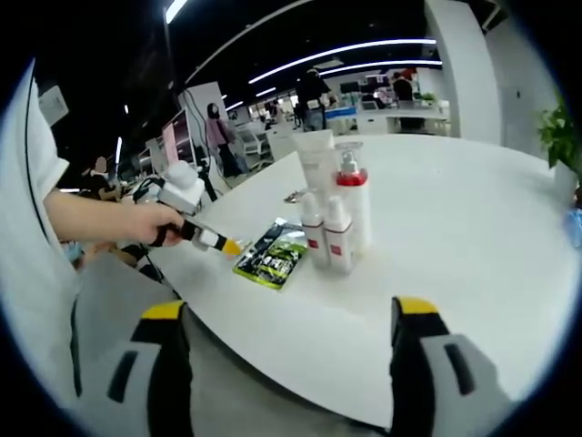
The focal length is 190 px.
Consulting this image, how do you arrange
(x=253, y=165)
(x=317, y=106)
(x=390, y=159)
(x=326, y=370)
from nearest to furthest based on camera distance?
1. (x=326, y=370)
2. (x=390, y=159)
3. (x=317, y=106)
4. (x=253, y=165)

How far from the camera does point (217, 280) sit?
1.036 feet

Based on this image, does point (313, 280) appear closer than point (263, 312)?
No

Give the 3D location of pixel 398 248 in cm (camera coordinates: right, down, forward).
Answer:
(17.3, 4.9, 26.4)

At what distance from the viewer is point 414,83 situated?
320.2 centimetres

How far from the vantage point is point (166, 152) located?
0.76 m

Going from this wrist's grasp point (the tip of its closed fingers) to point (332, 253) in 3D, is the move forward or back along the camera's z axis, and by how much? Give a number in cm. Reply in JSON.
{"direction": "forward", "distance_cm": 11.3}

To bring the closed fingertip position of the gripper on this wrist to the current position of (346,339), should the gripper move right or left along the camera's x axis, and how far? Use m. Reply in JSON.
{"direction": "right", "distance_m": 0.053}

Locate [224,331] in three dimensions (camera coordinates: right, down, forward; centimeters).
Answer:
(-9.1, 16.0, 22.1)

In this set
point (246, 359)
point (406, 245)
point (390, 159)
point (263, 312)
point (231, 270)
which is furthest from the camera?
point (390, 159)

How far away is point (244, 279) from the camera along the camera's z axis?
305 mm

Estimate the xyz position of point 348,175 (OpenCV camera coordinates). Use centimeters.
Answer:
(7.3, -5.2, 22.5)

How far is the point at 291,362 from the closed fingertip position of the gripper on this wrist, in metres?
0.12

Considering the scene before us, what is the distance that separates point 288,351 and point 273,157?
11.514 feet

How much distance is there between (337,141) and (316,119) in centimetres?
144.5

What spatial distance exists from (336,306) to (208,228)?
22.8 cm

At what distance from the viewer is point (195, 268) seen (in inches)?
14.31

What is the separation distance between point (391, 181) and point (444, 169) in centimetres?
20.8

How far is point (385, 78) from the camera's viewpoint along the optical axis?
10.478 ft

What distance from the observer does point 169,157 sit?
0.76 meters

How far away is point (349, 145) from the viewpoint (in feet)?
0.72

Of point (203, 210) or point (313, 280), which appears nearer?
point (313, 280)

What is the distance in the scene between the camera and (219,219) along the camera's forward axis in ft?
1.74

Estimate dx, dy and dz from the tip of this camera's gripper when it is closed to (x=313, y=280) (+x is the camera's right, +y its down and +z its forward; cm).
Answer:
(2.4, 3.7, 13.8)

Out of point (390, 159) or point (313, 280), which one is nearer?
point (313, 280)

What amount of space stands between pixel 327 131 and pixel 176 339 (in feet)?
0.82

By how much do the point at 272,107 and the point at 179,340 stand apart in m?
5.03
